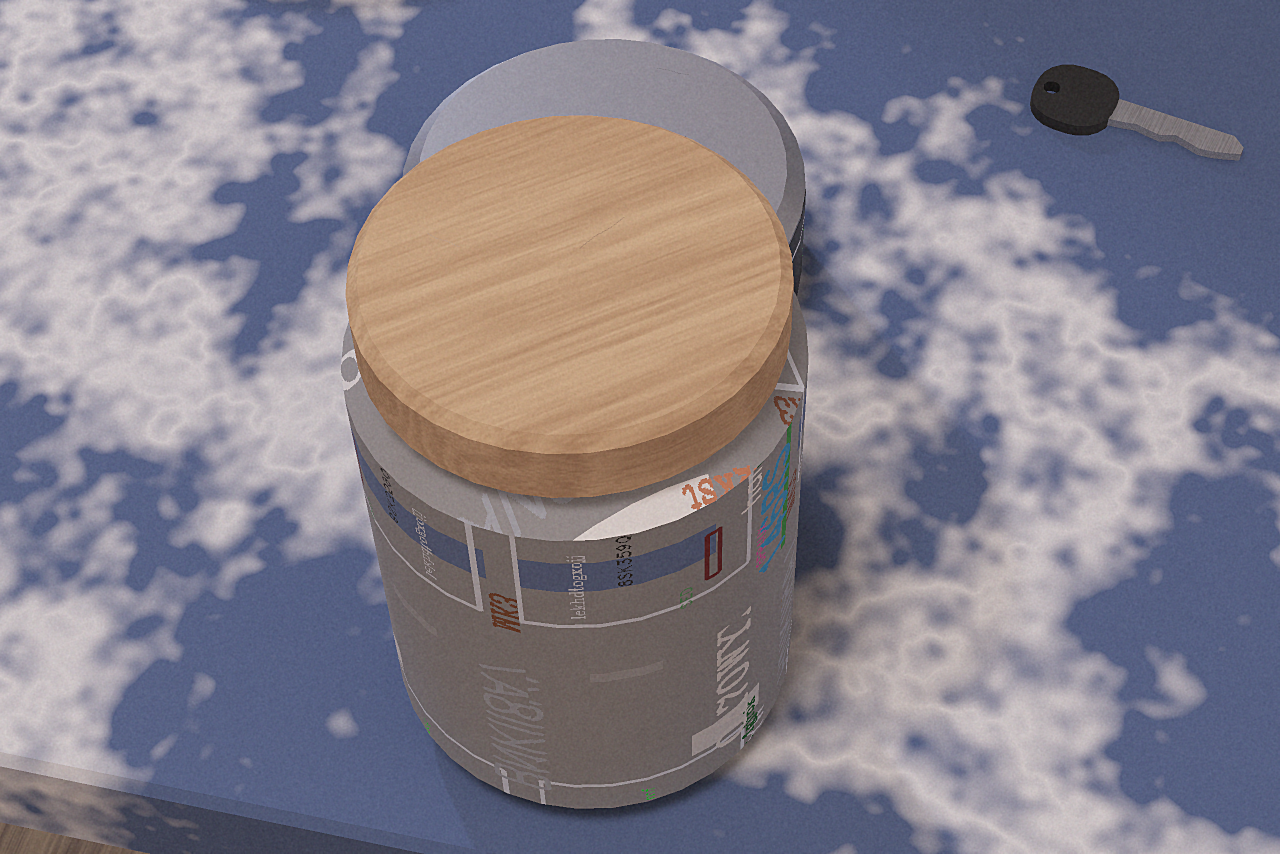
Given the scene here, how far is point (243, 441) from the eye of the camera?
1.512 ft

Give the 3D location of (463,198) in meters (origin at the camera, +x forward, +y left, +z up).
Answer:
(0.348, 0.028, 0.036)

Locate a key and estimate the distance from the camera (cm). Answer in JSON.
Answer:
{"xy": [1102, 107], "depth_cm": 51.1}

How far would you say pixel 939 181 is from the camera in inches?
19.76

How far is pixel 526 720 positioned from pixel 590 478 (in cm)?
7.0

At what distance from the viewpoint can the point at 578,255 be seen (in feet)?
1.115

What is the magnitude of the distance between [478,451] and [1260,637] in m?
0.182

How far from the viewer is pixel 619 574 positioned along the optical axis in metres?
0.341

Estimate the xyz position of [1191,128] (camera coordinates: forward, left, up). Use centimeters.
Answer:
(50.7, -12.7, 6.9)

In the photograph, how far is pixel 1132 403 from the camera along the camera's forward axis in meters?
0.462

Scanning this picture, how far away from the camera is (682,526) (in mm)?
336

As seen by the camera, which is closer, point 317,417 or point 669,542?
point 669,542

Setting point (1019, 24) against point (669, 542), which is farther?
point (1019, 24)

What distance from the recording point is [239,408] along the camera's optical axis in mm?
466

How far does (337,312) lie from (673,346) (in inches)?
6.68

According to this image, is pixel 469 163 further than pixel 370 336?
Yes

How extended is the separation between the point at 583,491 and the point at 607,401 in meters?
0.015

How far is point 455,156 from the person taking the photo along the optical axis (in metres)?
0.353
